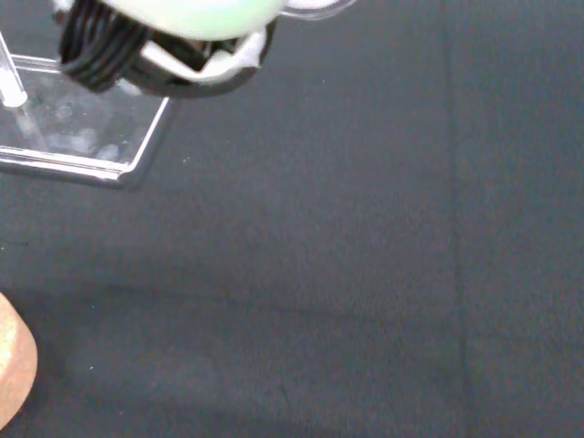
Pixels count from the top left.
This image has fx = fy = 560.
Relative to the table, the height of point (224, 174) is 0.0 centimetres.
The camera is 26.7 centimetres above the table.
